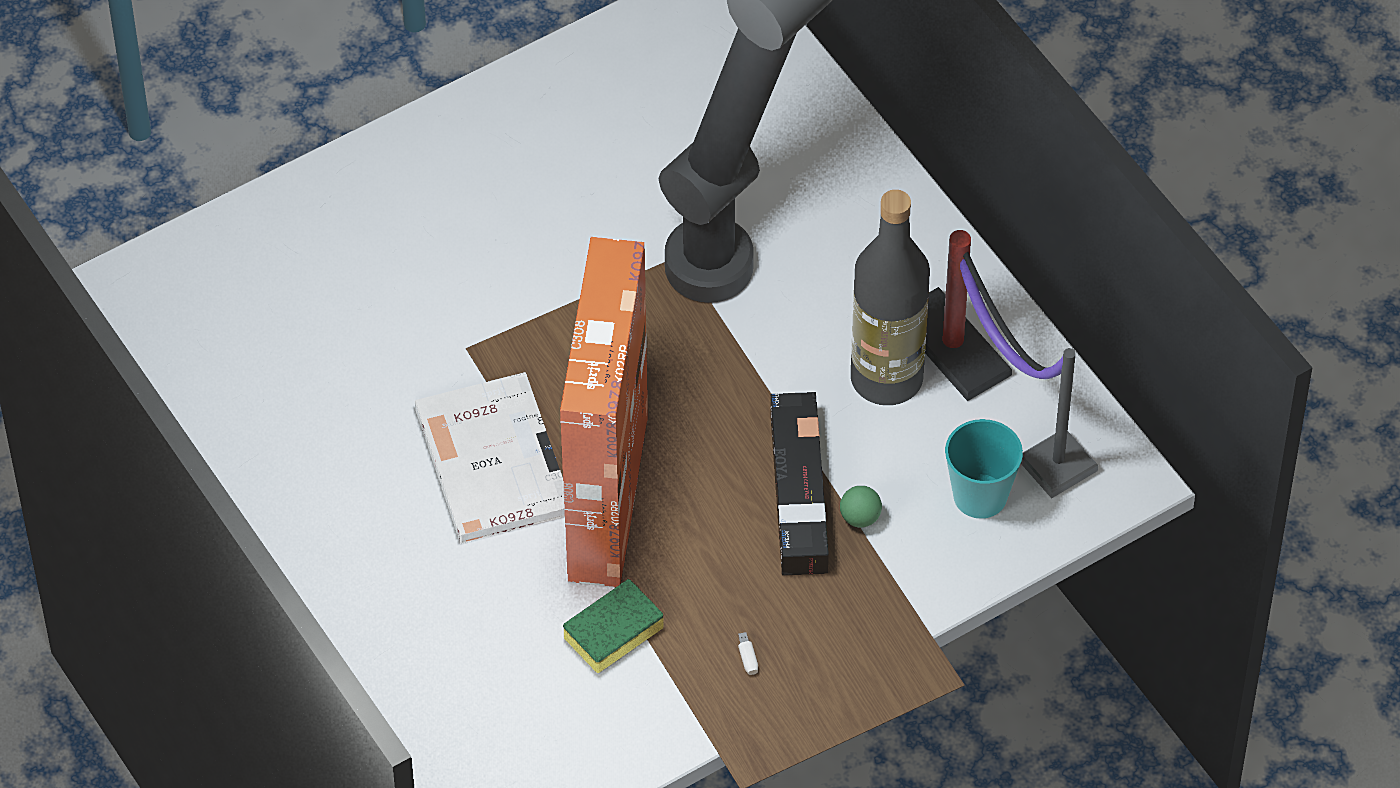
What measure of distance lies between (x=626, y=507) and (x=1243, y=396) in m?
0.658

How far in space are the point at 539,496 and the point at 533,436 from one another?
7.4 centimetres

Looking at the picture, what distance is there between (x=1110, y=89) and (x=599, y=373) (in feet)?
5.366

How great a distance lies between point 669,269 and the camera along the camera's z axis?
523.3cm

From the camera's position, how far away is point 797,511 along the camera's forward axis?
5.052m

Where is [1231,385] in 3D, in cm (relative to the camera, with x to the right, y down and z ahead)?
(54.9, -0.9, 516.7)

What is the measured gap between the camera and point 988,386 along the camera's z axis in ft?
16.980

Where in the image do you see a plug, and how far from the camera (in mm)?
[747,654], 4984 mm

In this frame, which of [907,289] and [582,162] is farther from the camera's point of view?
[582,162]

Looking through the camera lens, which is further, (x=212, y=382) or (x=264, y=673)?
(x=212, y=382)

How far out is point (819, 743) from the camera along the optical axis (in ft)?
16.204

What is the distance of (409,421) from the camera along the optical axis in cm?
516.0

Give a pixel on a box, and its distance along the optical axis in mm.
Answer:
(604, 411), 4792 mm

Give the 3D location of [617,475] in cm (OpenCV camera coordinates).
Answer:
(-8.0, 7.9, 487.7)

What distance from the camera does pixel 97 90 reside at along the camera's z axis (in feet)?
20.640

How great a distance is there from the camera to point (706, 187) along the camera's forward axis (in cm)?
509.0

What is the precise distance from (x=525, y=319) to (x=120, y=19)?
1.035m

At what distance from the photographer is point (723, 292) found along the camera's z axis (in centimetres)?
522.8
